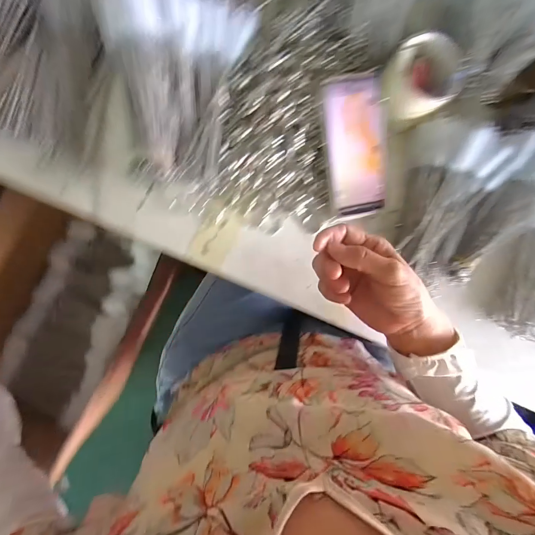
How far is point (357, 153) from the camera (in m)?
0.371
